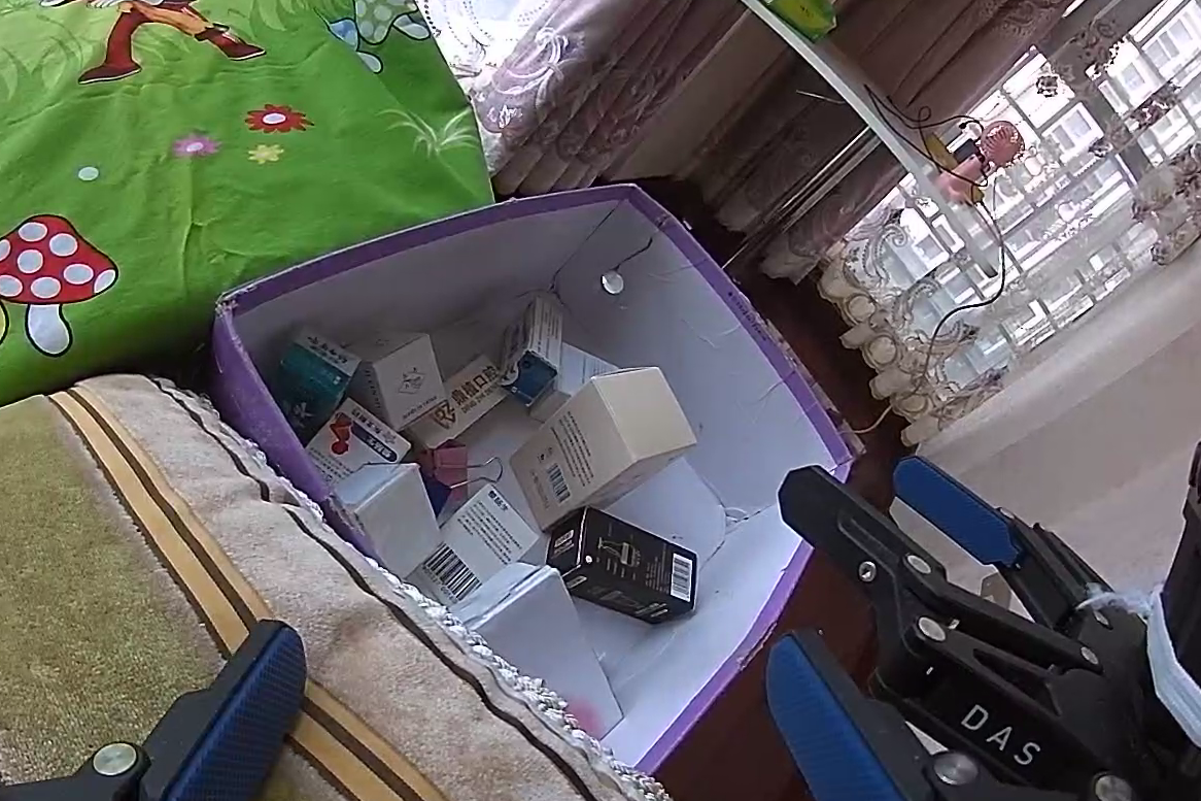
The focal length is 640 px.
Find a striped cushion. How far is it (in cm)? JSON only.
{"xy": [4, 595], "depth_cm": 8.8}
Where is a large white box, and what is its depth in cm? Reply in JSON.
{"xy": [450, 278], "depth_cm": 34.7}
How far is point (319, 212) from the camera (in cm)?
26.5
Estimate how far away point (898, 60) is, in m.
1.117
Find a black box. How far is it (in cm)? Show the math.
Pixel: (610, 562)
Edges: (608, 609), (636, 528)
Apparent size = √((636 - 608)² + (609 - 528)²) = 86 px
True size ≈ 5.0 cm
Depth = focal length · true size / apparent size = 640 · 5.0 / 86 = 37.2 cm
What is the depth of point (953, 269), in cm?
135.2
